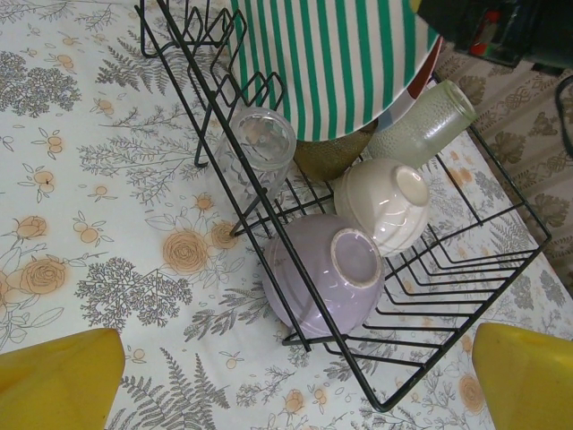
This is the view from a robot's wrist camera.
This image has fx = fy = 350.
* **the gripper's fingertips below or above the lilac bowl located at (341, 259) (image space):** Below.
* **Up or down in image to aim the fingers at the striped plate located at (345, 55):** Up.
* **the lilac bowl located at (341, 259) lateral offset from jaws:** 3.9 centimeters to the right.
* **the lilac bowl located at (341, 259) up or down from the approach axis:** Down.
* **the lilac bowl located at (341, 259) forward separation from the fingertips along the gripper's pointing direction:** 16.6 centimeters.
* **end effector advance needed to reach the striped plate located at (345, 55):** 25.4 centimeters.
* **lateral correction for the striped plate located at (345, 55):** 4.4 centimeters to the right.
